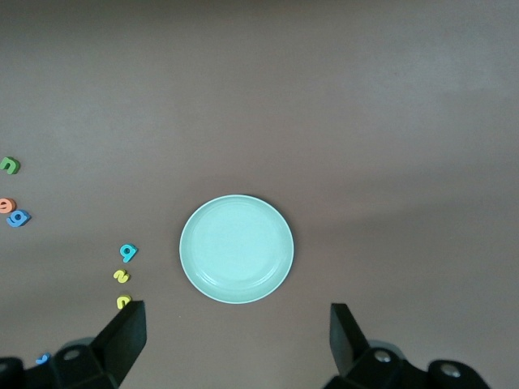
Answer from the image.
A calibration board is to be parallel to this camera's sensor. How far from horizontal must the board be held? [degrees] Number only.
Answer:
9
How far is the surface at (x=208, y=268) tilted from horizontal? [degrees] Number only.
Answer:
7
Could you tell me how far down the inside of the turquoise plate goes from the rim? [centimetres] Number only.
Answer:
2
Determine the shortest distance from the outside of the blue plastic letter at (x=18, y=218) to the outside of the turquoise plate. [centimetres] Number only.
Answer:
27
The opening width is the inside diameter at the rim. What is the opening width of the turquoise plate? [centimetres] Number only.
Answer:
19
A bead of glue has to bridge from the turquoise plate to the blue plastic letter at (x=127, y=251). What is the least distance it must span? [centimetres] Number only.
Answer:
8
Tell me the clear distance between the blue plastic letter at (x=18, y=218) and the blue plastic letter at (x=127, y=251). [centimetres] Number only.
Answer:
17
